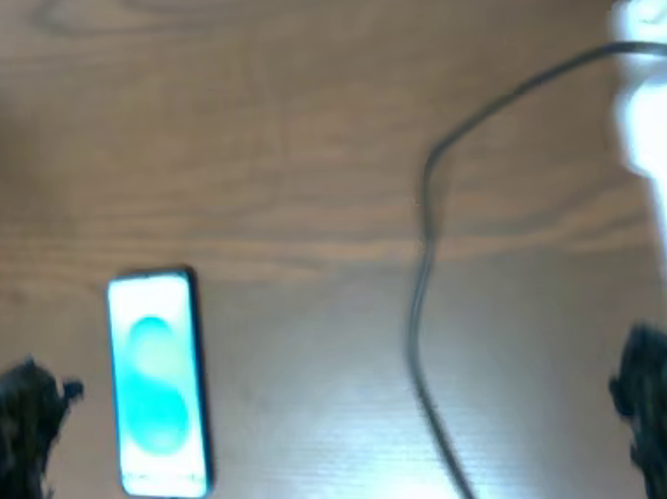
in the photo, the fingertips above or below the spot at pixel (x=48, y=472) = Above.
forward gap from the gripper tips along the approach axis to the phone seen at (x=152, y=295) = 28.1 cm.
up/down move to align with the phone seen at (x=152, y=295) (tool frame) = Down by 18.5 cm.
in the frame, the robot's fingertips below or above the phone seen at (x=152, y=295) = Below.
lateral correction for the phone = Left.
